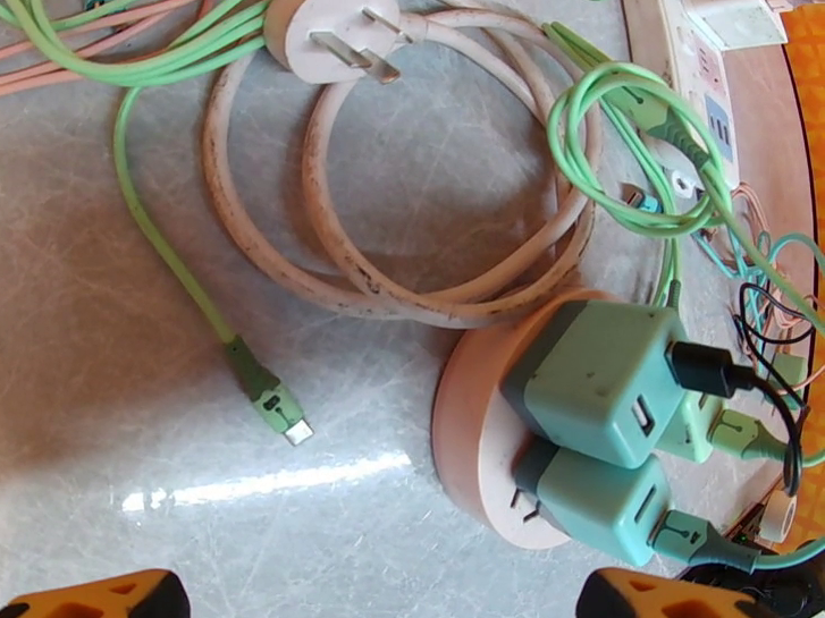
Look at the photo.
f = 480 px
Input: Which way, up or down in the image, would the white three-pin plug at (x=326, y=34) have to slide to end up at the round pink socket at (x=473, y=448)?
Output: down
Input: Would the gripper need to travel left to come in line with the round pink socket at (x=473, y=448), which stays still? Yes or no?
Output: no
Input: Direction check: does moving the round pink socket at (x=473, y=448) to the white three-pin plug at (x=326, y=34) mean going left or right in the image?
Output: left
